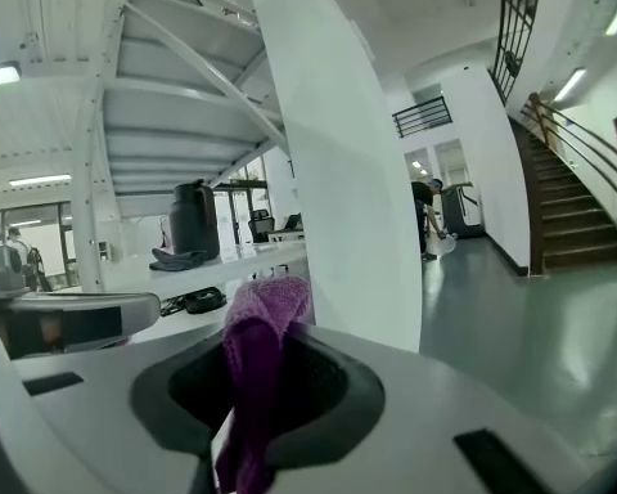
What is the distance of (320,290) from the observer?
0.436 m

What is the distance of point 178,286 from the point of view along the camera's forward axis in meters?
0.283

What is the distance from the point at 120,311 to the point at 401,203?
407 mm

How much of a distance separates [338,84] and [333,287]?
40.4 centimetres

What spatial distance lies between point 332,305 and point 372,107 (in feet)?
1.297

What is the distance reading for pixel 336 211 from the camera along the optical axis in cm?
37.3

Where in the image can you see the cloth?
(261, 318)

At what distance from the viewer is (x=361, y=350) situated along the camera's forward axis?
79 millimetres

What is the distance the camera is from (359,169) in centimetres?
32.6

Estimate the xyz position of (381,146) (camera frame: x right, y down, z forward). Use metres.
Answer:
(0.127, -0.163, 0.297)

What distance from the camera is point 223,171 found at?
890 mm

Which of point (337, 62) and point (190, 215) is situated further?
point (190, 215)

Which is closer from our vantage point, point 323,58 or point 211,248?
point 323,58

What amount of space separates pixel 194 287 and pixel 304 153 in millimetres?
344

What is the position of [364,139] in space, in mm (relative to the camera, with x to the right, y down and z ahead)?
(103, -181, 306)

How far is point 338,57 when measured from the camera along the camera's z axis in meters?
0.280

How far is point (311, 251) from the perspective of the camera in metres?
0.430

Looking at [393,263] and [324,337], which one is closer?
[324,337]
